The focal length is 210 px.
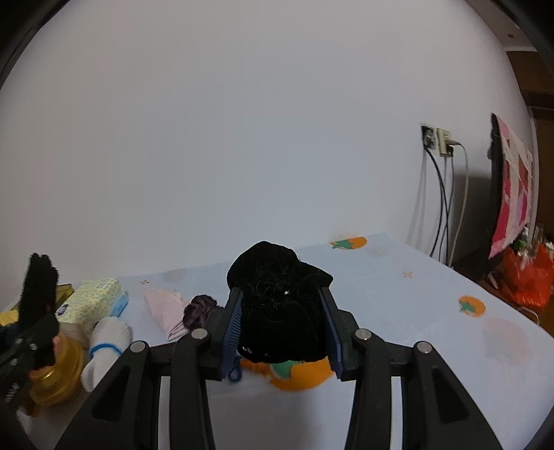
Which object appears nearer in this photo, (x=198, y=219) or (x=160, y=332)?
(x=160, y=332)

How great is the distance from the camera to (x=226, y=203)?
407 mm

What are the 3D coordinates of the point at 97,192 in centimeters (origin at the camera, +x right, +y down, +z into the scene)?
(-38.1, -9.4, 32.4)

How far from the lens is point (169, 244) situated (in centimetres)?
40.5

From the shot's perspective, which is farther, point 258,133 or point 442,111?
point 442,111

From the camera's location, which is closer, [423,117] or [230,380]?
[230,380]

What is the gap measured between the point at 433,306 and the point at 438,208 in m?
0.50

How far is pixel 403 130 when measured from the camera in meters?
0.45

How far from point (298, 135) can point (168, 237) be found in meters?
0.34

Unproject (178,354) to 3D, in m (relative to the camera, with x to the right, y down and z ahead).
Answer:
(-0.036, 0.041, 0.062)

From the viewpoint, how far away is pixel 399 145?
46.0 centimetres

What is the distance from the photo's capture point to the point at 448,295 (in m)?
0.25

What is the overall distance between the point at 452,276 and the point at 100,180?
2.307 ft

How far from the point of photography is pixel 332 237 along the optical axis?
0.49 m

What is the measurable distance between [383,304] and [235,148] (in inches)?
14.26

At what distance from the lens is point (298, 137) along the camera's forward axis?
397 mm

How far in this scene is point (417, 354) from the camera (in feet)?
0.19
